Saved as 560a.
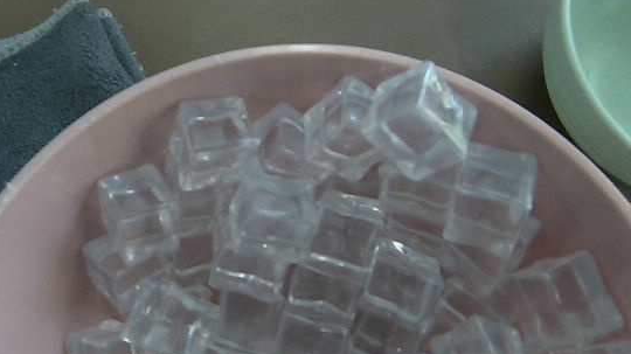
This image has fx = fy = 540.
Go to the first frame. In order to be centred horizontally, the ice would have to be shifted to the left.
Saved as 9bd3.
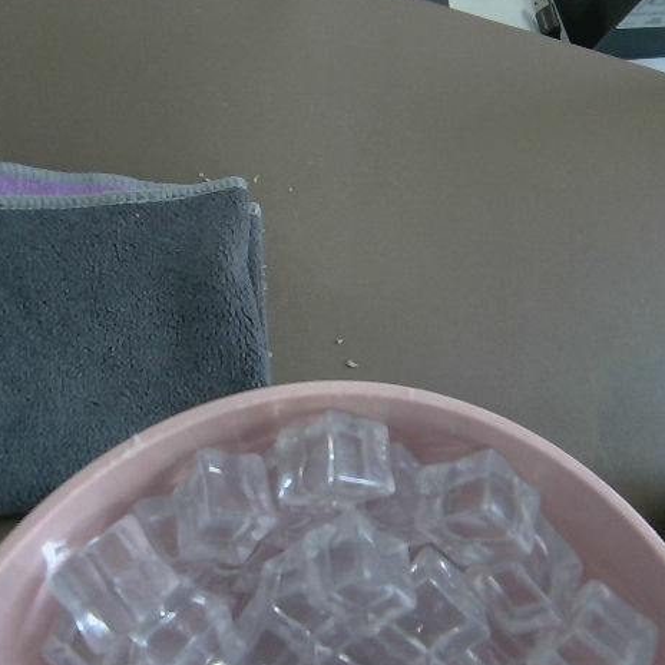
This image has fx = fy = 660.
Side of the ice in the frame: left.
